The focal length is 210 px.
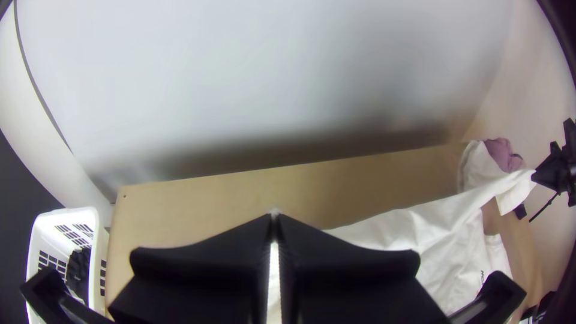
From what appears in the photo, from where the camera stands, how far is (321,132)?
609 mm

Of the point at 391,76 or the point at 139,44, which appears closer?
the point at 139,44

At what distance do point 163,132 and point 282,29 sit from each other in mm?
416

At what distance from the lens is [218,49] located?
38.8 cm

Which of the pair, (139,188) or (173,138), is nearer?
(139,188)

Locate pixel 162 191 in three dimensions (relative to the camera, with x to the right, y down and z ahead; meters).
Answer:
(-0.218, 0.050, 0.364)

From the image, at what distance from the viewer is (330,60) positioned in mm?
439

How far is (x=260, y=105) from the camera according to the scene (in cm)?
51.5

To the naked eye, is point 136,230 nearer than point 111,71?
Yes

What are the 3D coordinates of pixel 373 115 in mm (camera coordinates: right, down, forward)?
(311, -157, 579)

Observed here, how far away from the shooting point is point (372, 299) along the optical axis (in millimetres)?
34

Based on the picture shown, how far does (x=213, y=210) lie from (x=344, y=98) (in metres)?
0.438

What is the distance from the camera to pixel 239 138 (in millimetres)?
586

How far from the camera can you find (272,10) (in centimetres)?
33.7

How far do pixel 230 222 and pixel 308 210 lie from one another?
0.132 metres

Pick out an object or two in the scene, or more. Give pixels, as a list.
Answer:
- laundry basket [97,240]

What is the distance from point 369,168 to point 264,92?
0.303m

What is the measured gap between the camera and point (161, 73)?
0.401 m
